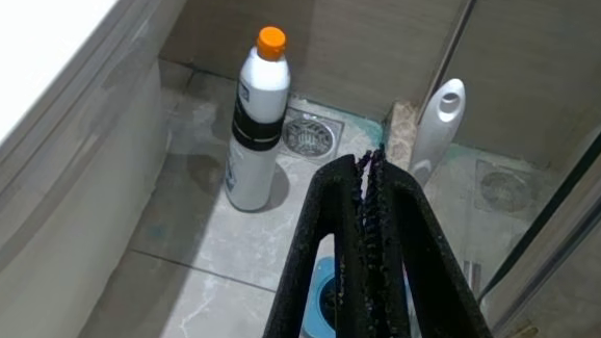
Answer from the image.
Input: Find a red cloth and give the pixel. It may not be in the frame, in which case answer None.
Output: None
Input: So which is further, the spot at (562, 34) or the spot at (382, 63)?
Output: spot at (382, 63)
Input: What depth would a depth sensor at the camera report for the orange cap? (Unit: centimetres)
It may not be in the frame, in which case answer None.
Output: 75.7
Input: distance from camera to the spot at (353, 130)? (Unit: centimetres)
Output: 108.4
